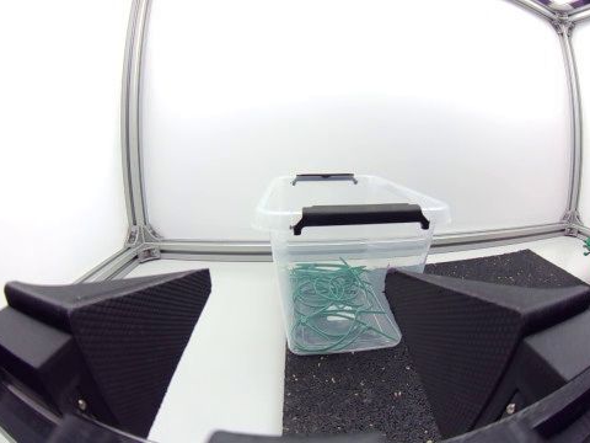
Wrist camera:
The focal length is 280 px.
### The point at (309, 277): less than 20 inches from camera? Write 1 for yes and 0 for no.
1

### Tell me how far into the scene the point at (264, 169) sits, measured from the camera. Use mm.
Approximately 606 millimetres

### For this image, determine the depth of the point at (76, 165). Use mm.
Approximately 394 millimetres

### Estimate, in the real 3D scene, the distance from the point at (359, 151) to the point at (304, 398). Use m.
Approximately 0.506 metres

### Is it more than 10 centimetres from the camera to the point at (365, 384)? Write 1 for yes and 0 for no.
1

